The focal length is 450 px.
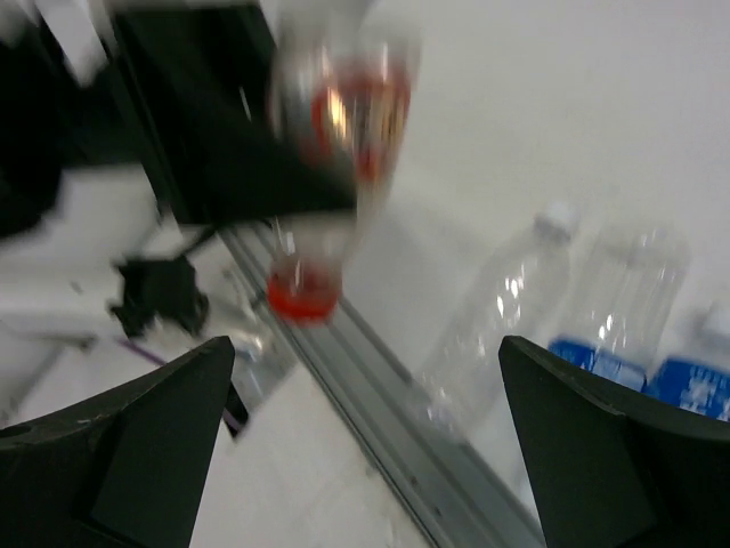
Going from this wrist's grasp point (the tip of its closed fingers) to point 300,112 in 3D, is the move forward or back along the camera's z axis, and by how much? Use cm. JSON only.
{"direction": "forward", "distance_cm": 3.4}

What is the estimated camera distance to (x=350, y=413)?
44.8 centimetres

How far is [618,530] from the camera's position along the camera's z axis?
0.08m

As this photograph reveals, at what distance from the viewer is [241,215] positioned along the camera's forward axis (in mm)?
213

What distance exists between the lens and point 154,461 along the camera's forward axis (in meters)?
0.10

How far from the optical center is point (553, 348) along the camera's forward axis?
0.32 m

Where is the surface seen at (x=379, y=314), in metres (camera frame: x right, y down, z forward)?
(0.009, 0.039, 0.466)

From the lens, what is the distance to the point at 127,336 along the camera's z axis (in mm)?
421

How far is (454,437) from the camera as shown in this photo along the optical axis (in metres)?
0.39

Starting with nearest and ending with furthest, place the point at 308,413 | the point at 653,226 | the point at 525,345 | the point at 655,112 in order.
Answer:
the point at 525,345 < the point at 653,226 < the point at 655,112 < the point at 308,413

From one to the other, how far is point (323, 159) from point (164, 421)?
122mm

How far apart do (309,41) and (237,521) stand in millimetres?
472

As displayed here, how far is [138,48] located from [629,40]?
0.44 meters

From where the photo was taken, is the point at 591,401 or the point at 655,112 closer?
the point at 591,401

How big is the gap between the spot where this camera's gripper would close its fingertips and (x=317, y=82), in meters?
0.10

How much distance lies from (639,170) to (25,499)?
435mm

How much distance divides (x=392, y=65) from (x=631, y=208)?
28.5 cm

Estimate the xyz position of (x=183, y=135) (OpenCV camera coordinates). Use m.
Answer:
(-0.083, -0.063, 0.197)

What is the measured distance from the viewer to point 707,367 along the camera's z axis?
0.26m

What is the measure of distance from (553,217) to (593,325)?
0.09 m

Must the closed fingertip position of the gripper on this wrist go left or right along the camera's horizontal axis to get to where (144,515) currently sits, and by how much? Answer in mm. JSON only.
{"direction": "left", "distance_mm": 45}

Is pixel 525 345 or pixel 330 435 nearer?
pixel 525 345

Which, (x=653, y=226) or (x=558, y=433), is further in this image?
(x=653, y=226)

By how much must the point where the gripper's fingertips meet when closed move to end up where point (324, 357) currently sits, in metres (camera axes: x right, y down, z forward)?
(-0.048, 0.065, 0.341)

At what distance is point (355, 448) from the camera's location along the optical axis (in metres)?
0.43

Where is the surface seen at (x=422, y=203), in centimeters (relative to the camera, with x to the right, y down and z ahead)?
(5.6, -7.9, 48.4)

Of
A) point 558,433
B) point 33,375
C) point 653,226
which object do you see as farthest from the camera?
point 33,375
